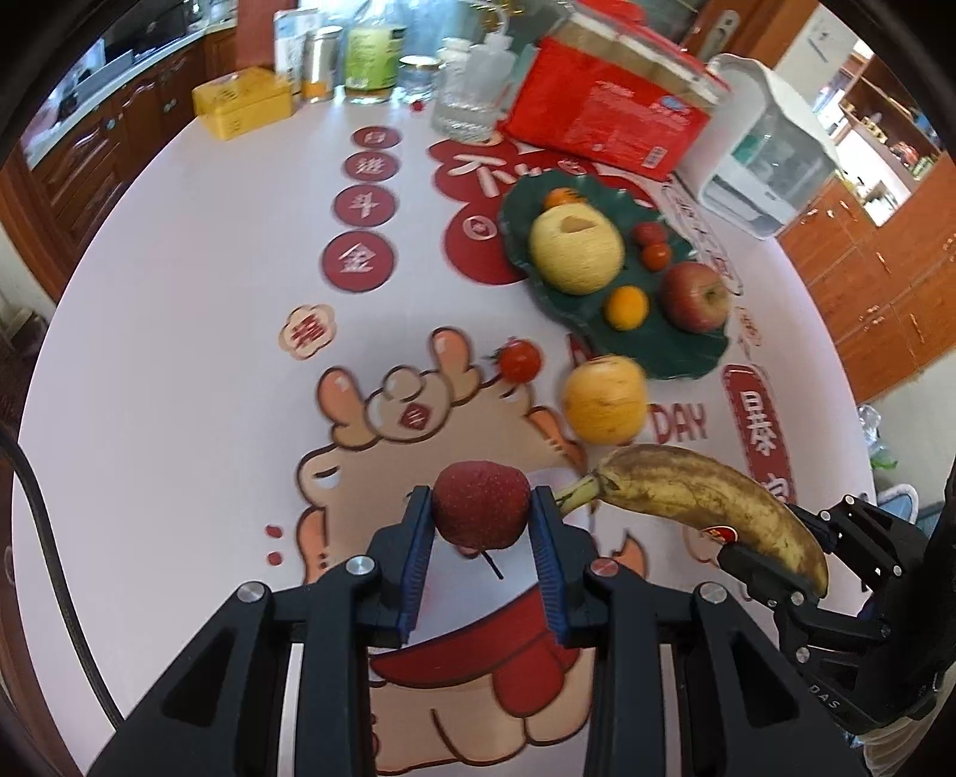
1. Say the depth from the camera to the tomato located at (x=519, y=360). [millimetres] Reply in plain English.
The tomato located at (x=519, y=360) is at a depth of 216 millimetres.
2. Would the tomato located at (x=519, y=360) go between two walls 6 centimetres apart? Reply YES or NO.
YES
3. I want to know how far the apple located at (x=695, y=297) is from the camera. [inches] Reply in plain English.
The distance from the camera to the apple located at (x=695, y=297) is 10.1 inches.
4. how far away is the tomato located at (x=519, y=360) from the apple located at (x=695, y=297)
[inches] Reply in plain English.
The actual distance between the apple located at (x=695, y=297) and the tomato located at (x=519, y=360) is close to 6.8 inches.
